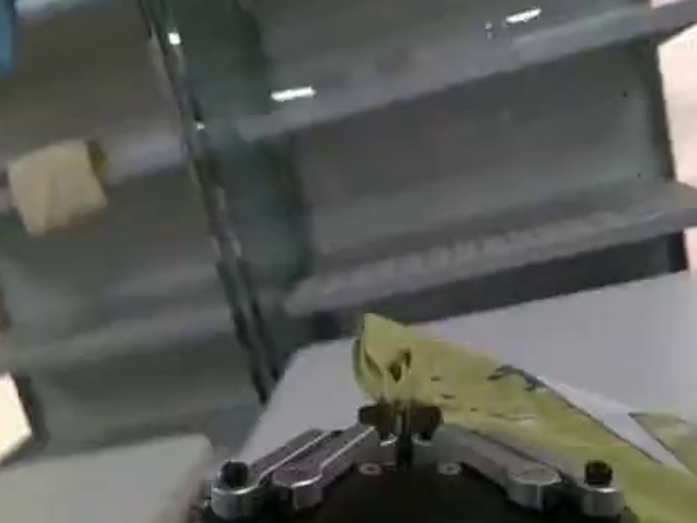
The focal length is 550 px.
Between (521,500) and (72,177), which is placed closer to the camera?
(521,500)

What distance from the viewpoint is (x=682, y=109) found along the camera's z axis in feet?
4.179

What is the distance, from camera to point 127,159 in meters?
1.131

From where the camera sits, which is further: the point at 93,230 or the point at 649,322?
the point at 93,230

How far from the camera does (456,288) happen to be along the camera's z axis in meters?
1.425

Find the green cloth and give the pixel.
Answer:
(564,452)

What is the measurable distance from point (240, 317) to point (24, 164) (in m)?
0.564

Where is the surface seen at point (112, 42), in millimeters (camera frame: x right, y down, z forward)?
(-598, -554, 1425)

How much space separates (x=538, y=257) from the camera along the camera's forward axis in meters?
1.065

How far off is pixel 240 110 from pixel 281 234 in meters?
0.290

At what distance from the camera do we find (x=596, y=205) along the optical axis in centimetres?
120.0

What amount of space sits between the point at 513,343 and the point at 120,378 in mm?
1416

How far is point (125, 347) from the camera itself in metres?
1.190

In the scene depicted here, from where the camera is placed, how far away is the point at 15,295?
162.5cm

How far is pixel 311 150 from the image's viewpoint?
56.29 inches

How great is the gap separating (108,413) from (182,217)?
2.157ft

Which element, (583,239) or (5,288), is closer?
(583,239)

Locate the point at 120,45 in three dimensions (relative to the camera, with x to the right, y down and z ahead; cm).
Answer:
(-58.7, -55.4, 144.8)
